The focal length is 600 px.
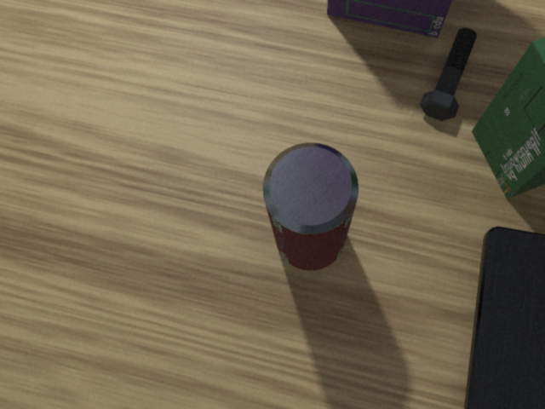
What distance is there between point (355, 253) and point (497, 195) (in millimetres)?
117

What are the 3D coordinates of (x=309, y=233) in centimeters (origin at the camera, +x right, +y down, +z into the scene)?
(2.0, 1.5, 32.5)

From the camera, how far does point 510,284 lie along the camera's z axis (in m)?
0.43

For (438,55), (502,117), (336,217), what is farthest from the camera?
(438,55)

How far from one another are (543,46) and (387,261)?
18.4cm

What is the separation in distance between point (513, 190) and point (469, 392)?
0.483 ft

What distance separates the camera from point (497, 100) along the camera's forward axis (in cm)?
41.0

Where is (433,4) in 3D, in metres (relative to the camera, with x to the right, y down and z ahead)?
(0.122, -0.151, 0.455)

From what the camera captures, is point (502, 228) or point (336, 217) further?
point (502, 228)

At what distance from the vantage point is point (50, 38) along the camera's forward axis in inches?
20.36

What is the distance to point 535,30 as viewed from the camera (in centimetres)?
49.2

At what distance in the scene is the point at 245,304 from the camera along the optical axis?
1.467 feet

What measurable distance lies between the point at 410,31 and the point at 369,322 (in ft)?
0.79

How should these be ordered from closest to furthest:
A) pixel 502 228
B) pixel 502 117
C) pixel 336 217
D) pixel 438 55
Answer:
pixel 336 217, pixel 502 117, pixel 502 228, pixel 438 55

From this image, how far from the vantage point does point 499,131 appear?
16.72 inches

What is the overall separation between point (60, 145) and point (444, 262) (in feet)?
1.04

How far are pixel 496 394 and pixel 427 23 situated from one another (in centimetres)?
28.4

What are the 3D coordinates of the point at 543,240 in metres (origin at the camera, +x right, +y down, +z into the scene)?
(0.196, 0.026, 0.434)

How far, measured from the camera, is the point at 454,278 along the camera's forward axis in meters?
0.44

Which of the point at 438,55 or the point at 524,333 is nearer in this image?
the point at 524,333

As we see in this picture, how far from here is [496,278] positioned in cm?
42.9

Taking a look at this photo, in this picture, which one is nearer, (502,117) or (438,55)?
(502,117)

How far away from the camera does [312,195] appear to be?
327 millimetres
